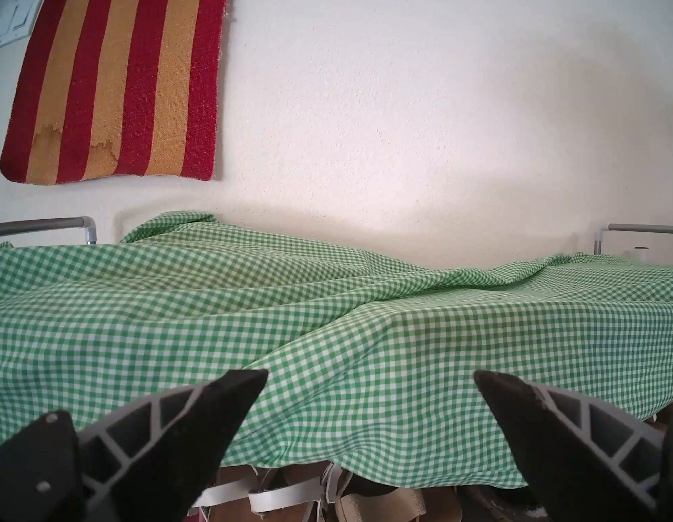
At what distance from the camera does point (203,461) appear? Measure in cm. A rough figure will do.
8 centimetres
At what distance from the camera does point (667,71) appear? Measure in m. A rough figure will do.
0.60 metres
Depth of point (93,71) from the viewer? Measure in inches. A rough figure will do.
18 inches
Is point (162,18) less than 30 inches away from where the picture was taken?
Yes
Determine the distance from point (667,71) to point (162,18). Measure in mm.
1102 millimetres
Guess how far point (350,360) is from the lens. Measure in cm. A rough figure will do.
18 centimetres
